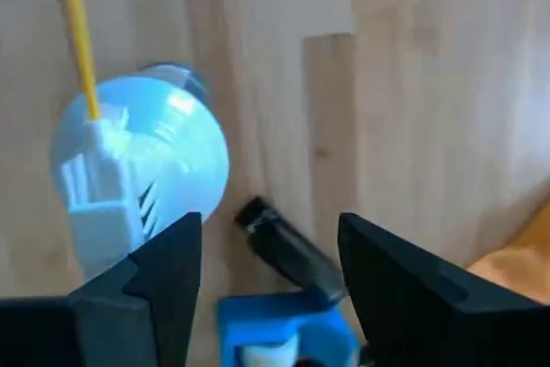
In the approach direction, what's the distance between the fingertips and the microfiber cloth located at (546,265)? -> Around 7.9 inches to go.
how far left-right is the microfiber cloth located at (546,265) relative to the hand -> Approximately 11.4 inches right.
